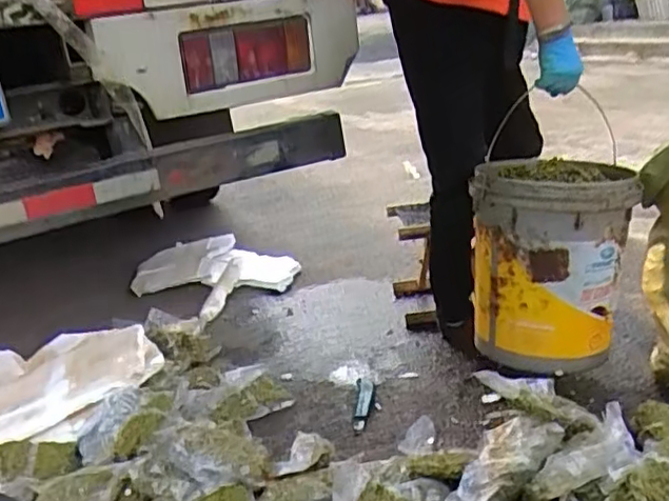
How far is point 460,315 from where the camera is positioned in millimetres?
1588

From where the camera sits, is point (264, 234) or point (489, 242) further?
point (264, 234)

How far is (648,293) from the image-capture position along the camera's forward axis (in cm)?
136.0

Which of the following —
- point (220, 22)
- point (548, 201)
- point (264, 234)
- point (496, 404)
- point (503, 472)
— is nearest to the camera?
point (503, 472)

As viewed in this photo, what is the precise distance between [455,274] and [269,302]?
54.0 cm

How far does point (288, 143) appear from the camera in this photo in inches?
63.97

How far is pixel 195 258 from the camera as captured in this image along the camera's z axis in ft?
6.972

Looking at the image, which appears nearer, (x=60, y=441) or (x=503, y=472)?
(x=503, y=472)

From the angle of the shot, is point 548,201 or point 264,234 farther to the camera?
point 264,234

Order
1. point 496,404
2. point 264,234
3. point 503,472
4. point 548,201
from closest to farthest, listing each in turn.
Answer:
point 503,472, point 548,201, point 496,404, point 264,234

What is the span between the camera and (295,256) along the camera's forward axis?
2.118 m

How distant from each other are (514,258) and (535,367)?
224 mm

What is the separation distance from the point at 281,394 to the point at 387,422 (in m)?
0.235

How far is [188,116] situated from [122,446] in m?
0.734

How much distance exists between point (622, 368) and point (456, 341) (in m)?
0.353

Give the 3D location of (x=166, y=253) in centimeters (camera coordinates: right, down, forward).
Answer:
(-54.3, 0.9, 217.4)

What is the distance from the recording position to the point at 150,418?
1.154 metres

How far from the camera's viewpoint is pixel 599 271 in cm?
125.3

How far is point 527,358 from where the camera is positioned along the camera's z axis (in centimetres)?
130.3

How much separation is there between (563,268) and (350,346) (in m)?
0.569

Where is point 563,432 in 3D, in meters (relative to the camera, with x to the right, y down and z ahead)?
(0.356, 0.283, 1.054)

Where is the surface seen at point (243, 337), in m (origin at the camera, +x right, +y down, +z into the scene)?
(-0.229, 0.220, 1.699)

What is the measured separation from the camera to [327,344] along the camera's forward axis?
5.372 feet
